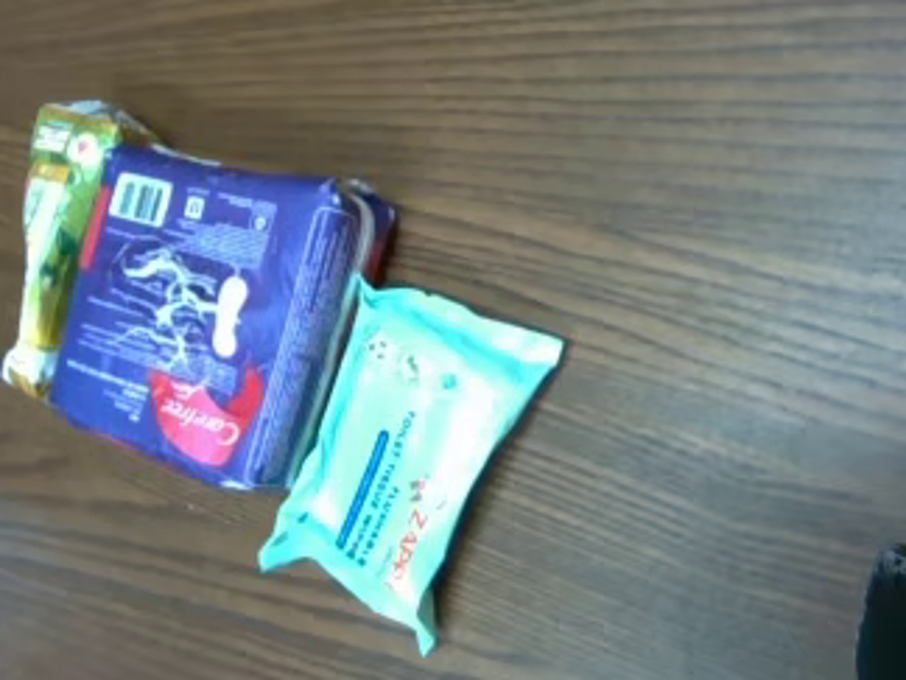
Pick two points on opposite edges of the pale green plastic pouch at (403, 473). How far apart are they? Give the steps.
True span ~ 11.7 cm
Edge pixels: (359, 597), (463, 307)
Span in the image = sqrt((463 - 359)**2 + (597 - 307)**2) = 308 px
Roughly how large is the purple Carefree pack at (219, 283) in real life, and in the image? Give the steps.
True span ~ 11.9 cm
Edge pixels: (162, 456), (256, 172)
Span in the image = sqrt((256 - 162)**2 + (456 - 172)**2) = 299 px
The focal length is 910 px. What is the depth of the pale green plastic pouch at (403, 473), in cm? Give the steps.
Distance = focal length * true span / span in the image = 910 * 11.7 / 308 = 34.6 cm
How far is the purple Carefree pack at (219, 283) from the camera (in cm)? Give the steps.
Distance = focal length * true span / span in the image = 910 * 11.9 / 299 = 36.2 cm
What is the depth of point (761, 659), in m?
0.301
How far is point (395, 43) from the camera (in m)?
0.401
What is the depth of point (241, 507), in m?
0.405
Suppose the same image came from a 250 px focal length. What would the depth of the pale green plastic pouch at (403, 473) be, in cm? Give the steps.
Distance = focal length * true span / span in the image = 250 * 11.7 / 308 = 9.5 cm
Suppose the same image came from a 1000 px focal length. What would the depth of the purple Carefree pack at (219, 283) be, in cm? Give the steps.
Distance = focal length * true span / span in the image = 1000 * 11.9 / 299 = 39.8 cm
